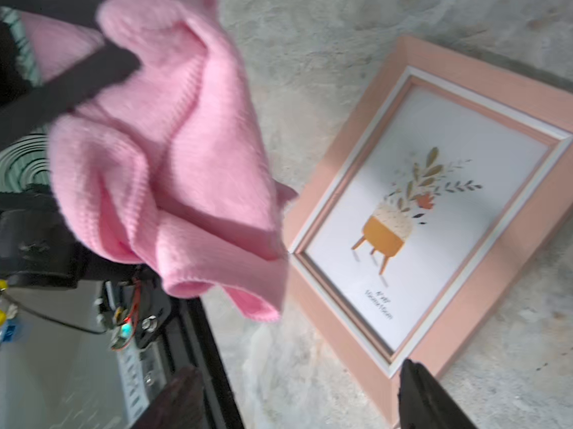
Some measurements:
<question>As the gripper's camera sees it, which way, up or down, to aim at the pink cloth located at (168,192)?</question>
<answer>up</answer>
<question>How far left or right should I steer the arm to line up with the pink cloth (millimeters)?</question>
<answer>49 left</answer>
<question>Let me know the depth of the pink cloth. Measure in millimeters. Number only.</question>
<answer>136</answer>
